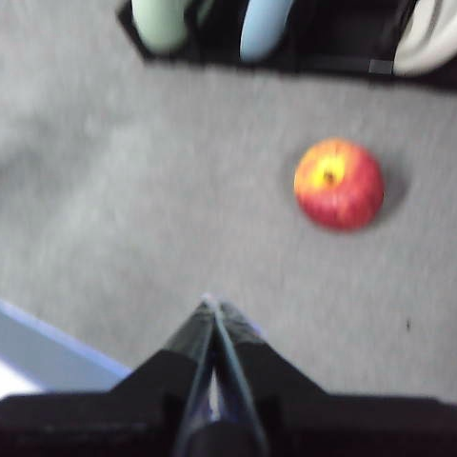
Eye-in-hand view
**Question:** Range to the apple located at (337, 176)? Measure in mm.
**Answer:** around 333 millimetres

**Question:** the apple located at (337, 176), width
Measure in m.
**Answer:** around 0.071 metres

